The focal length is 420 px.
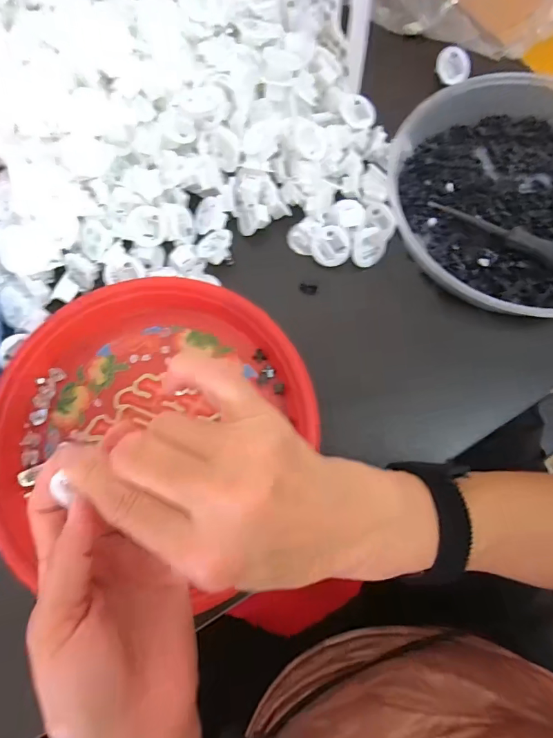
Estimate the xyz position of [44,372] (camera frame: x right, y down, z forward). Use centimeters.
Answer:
(-18.8, 0.2, 33.7)

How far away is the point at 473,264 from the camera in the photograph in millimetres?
354

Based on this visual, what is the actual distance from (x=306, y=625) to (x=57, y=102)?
58.9cm

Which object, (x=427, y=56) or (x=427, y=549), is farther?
(x=427, y=56)

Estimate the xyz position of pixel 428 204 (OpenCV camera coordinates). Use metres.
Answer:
(0.135, -0.147, 0.371)

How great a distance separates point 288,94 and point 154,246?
0.177 m

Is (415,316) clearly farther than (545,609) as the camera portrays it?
No

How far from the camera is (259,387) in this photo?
1.099 feet

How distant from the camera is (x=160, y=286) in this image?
0.341 meters

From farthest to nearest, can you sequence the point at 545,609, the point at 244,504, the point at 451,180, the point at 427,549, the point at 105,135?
the point at 545,609
the point at 451,180
the point at 105,135
the point at 427,549
the point at 244,504

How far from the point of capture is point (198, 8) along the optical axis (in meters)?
0.332

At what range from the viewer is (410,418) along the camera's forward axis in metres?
0.409

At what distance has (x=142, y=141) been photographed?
1.150 ft

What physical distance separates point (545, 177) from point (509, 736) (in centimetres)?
42.4

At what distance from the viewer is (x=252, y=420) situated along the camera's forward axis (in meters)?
0.170

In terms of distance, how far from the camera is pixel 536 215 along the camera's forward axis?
36.6cm

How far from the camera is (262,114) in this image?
13.82 inches

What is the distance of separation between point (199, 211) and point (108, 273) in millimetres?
99

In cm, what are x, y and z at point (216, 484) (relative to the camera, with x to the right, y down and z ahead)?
(-2.2, 4.2, 15.5)

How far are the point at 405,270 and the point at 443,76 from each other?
0.213 metres

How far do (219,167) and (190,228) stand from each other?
60 mm

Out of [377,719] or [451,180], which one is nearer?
[377,719]

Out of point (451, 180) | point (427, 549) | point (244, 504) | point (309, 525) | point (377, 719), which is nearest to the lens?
point (244, 504)
